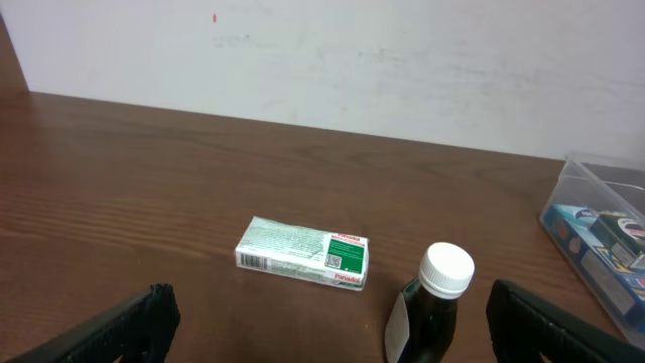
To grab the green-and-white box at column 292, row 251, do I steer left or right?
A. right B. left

B. left

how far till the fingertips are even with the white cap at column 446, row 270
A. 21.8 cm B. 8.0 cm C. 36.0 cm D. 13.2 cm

B. 8.0 cm

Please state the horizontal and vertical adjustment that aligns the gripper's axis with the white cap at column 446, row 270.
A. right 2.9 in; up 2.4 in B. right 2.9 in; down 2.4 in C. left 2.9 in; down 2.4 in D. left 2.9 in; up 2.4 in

B. right 2.9 in; down 2.4 in

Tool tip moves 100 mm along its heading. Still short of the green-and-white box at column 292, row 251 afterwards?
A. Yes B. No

A. Yes

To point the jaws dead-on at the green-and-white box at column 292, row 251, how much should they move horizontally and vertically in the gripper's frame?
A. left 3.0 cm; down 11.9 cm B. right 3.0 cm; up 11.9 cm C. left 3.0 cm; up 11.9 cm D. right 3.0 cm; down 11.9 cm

A. left 3.0 cm; down 11.9 cm

